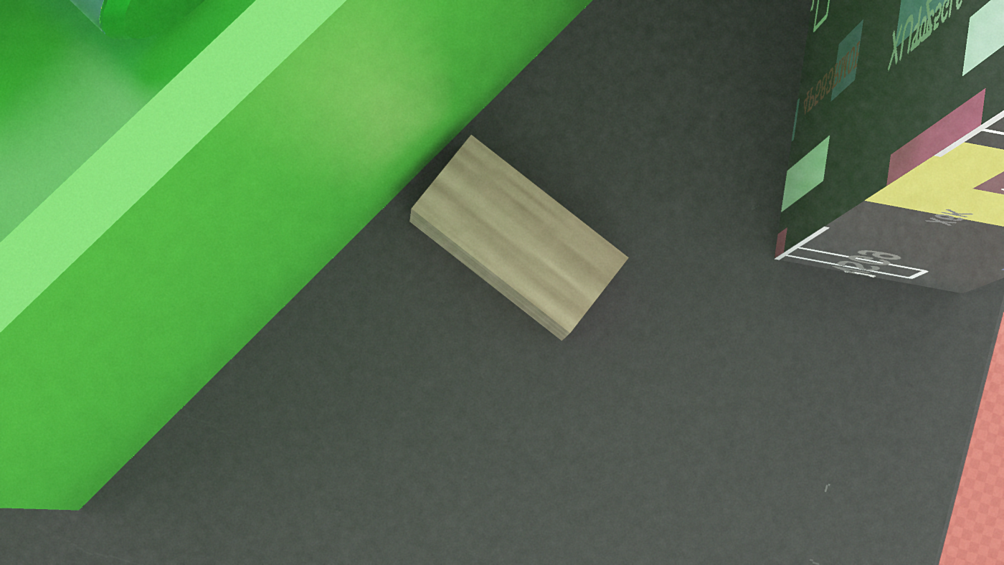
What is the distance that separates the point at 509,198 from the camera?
0.47 m

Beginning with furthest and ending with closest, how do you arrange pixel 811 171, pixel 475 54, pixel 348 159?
pixel 811 171 → pixel 475 54 → pixel 348 159

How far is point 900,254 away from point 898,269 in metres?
0.02

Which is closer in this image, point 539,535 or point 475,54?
point 475,54

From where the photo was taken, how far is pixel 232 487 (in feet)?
1.54

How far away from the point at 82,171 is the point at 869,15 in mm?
242

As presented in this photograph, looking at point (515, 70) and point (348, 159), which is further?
point (515, 70)

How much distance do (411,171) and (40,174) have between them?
0.355 feet

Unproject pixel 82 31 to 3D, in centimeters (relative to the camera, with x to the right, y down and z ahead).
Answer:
(-12.4, -7.4, 48.3)

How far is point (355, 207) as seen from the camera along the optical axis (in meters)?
0.44

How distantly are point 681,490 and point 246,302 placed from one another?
0.14 meters

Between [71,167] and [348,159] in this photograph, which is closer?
[348,159]

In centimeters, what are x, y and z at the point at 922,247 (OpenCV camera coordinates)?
(11.4, -0.9, 44.2)

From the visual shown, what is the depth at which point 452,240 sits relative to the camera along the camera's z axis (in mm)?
465

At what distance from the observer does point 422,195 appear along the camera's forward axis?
466mm

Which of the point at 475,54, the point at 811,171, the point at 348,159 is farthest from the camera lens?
the point at 811,171

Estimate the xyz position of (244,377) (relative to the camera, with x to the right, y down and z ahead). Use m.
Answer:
(-0.075, 0.028, 0.475)

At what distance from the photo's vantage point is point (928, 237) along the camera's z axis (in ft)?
1.41

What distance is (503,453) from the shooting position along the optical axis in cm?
47.8

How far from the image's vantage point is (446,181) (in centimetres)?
46.7

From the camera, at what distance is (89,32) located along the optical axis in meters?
0.48

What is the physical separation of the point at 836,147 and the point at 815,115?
0.110 feet
